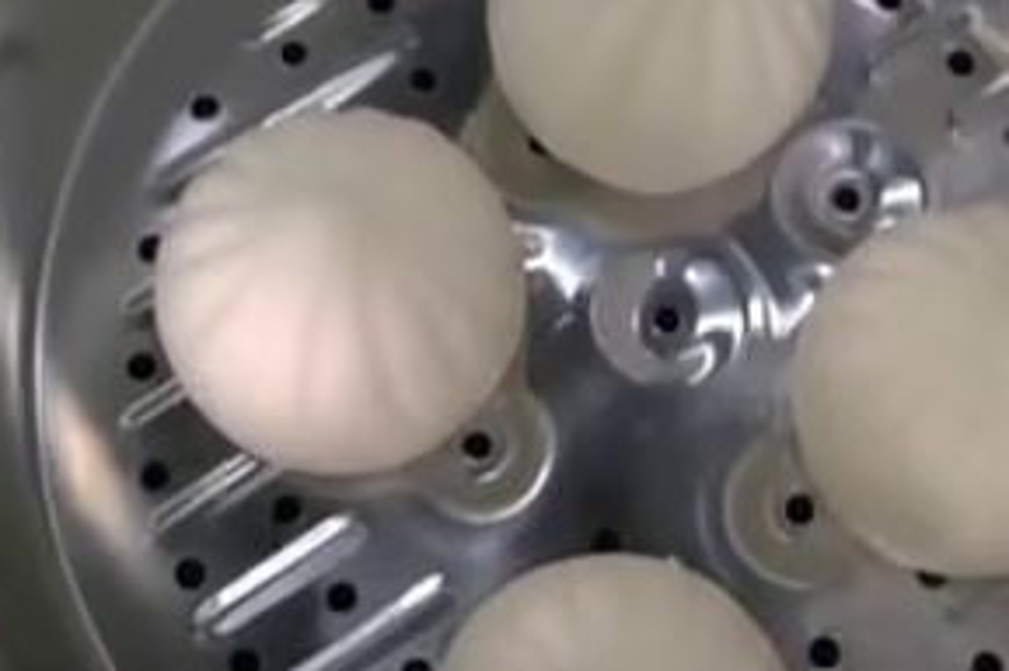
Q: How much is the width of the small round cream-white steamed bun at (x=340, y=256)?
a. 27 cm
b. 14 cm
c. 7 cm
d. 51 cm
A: c
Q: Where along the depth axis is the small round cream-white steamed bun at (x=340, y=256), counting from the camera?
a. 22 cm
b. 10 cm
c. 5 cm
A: a
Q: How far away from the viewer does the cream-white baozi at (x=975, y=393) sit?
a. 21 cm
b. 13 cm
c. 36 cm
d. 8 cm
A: a
